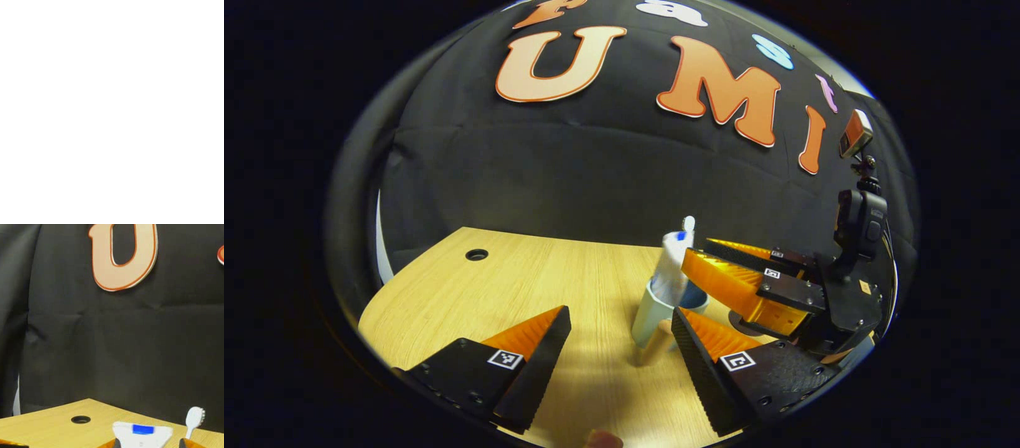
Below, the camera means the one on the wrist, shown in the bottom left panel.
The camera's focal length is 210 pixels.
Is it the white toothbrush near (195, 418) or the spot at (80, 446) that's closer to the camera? The white toothbrush near (195, 418)
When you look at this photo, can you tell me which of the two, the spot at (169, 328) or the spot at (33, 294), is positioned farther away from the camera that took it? The spot at (33, 294)
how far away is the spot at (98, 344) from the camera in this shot 61.8 cm
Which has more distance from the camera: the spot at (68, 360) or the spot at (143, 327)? The spot at (68, 360)
